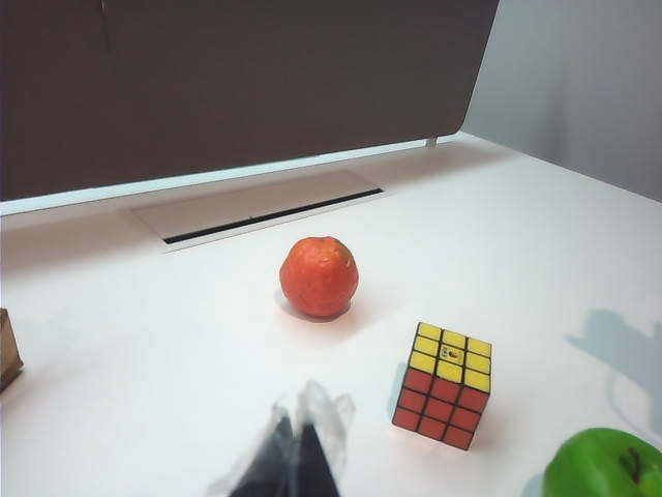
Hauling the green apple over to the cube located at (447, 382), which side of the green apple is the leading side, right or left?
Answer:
left
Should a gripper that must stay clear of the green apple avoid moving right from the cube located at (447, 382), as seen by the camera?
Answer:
yes
